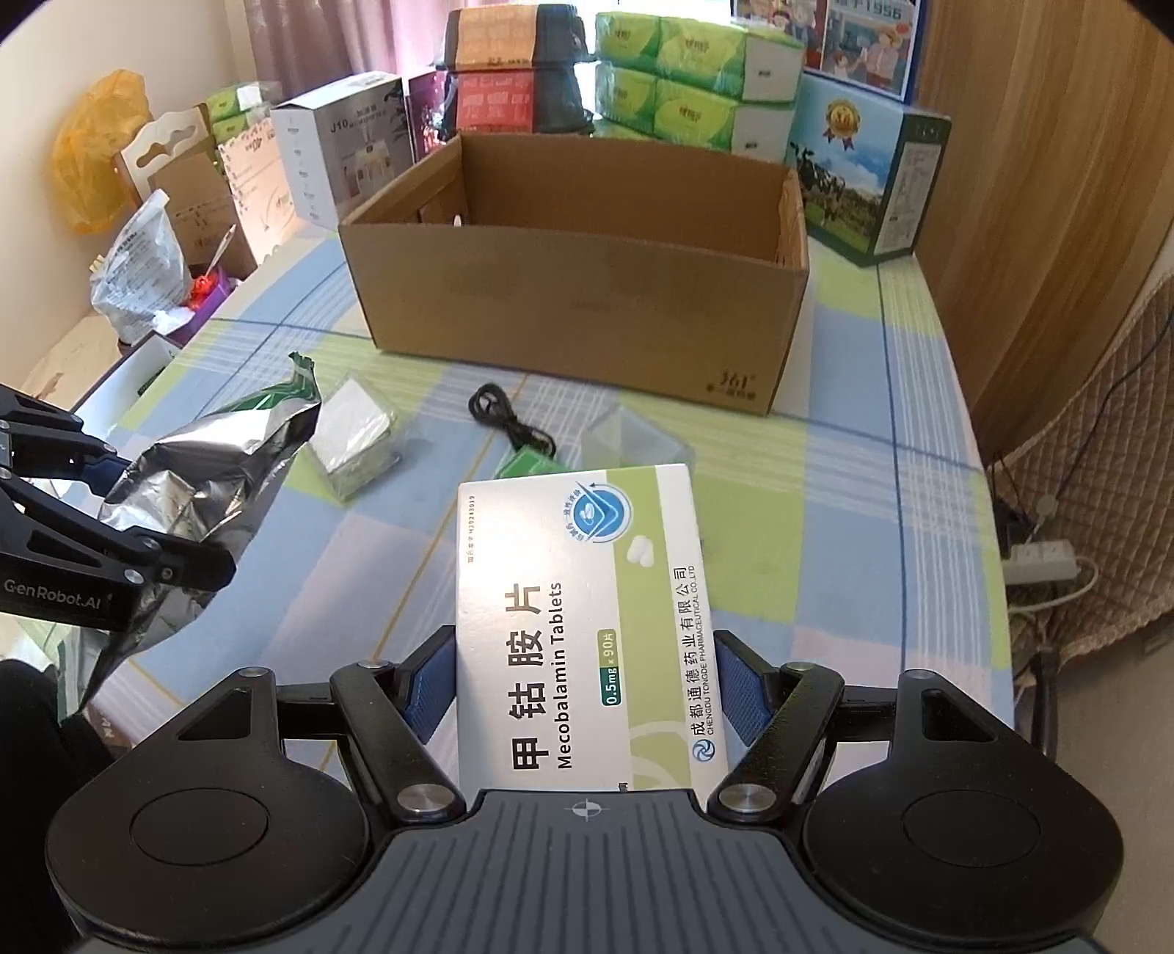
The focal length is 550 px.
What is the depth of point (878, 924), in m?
0.035
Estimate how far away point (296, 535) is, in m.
0.338
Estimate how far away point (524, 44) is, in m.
0.465
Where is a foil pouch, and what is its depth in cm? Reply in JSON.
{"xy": [205, 481], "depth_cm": 17.6}
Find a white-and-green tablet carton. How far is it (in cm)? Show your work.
Location: (585, 634)
Edge pixels: (457, 642), (711, 633)
Size in the image = sqrt((711 - 457)^2 + (642 - 633)^2) = 254 px
Physical size ≈ 6.3 cm
Distance = focal length * physical size / size in the image = 550 * 6.3 / 254 = 13.6 cm
